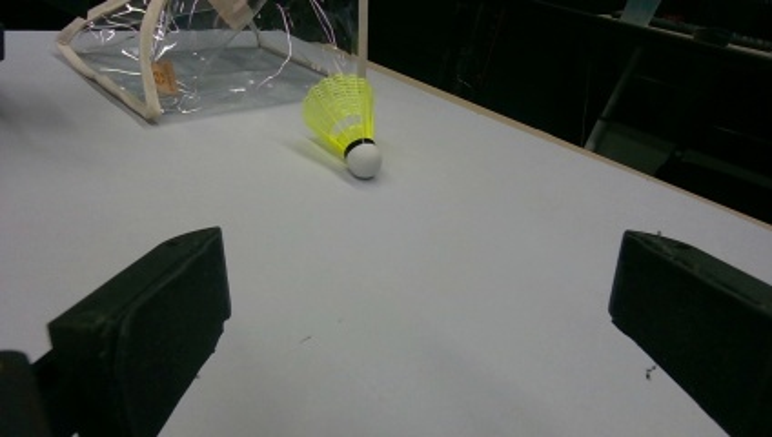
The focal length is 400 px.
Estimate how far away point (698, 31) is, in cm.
106.0
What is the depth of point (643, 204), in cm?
35.2
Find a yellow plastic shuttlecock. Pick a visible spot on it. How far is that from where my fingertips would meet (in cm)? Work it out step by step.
Where the fingertips would meet: pixel (416, 241), depth ≈ 11.2 cm
Yellow plastic shuttlecock: pixel (339, 99), depth ≈ 31.6 cm
Forward = object depth - fingertip depth = 31.6 - 11.2 = 20.4 cm
Right of the fingertips ≈ -4.5 cm
Down from the fingertips ≈ -10.1 cm
Total distance = √(forward² + right² + down²) = √(20.4² + (-4.5)² + (-10.1)²) = 23.2 cm
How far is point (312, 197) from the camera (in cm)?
27.4
